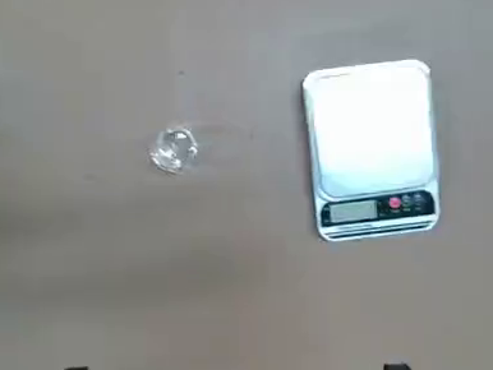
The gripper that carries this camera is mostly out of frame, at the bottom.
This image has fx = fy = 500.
- to point at the scale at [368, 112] how must the gripper move in left right and up down
(A) left: 11.8 cm, down: 10.0 cm
(B) left: 11.8 cm, up: 10.0 cm
(C) right: 11.8 cm, up: 10.0 cm
(D) right: 11.8 cm, down: 10.0 cm
- (C)
- In the direction the fingers point, how far is the scale ahead of the jaws?
(A) 59.9 cm
(B) 41.9 cm
- (B)
